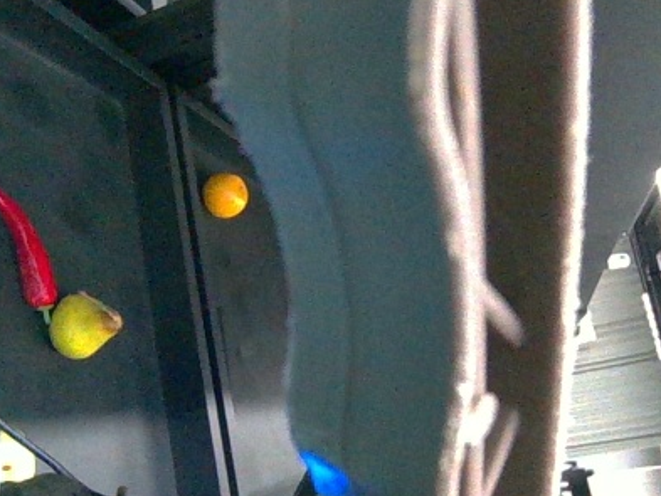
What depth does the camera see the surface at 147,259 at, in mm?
Looks like 934 mm.
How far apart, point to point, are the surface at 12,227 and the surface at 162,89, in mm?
Straight line: 369 mm.
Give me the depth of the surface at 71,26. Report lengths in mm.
Its depth is about 812 mm.
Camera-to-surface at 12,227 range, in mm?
699 mm or so.
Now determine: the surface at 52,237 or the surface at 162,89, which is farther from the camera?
The surface at 162,89 is more distant.
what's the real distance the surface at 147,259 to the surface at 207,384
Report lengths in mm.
I get 194 mm.
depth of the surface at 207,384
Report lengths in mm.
The camera is 893 mm from the surface at 207,384.
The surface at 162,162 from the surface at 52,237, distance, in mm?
Close to 237 mm.
